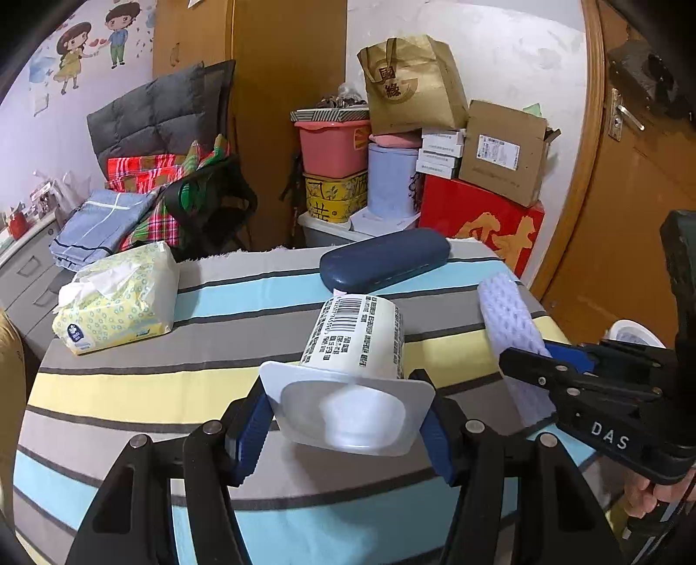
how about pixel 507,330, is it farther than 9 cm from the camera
Yep
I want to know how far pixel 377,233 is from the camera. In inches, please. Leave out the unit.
32.9
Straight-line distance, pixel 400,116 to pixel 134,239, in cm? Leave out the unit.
73.6
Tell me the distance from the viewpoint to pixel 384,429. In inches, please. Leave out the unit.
3.6
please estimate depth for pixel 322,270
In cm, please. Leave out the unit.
23.1
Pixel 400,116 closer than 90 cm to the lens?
Yep
